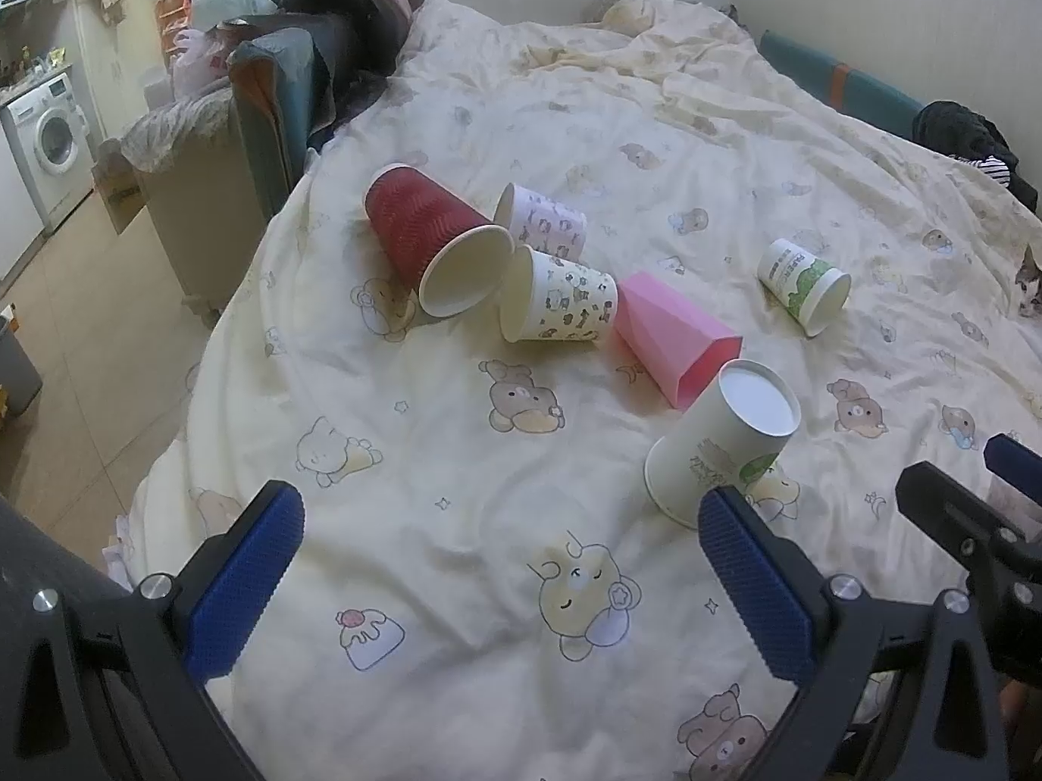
The vector from the red ribbed cup at (443, 248) to the bear-print quilt at (489, 621) has a length of 23 centimetres.
The distance between the lens and the bear-print quilt at (489, 621) is 19 centimetres.
Measured across, the red ribbed cup at (443, 248) comes to 8 centimetres.
Seen from the camera, the red ribbed cup at (443, 248) lies at a depth of 31 centimetres.
